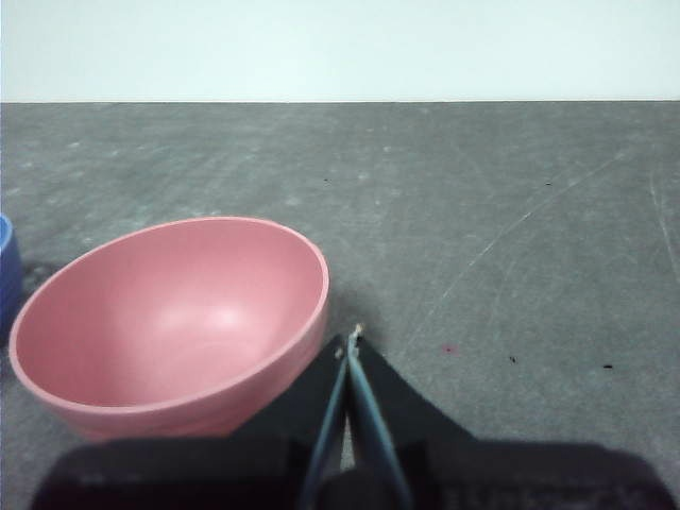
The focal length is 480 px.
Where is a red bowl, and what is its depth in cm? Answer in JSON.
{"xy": [171, 332], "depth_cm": 30.1}
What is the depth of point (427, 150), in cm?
56.6
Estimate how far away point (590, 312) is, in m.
0.315
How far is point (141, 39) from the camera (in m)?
0.760
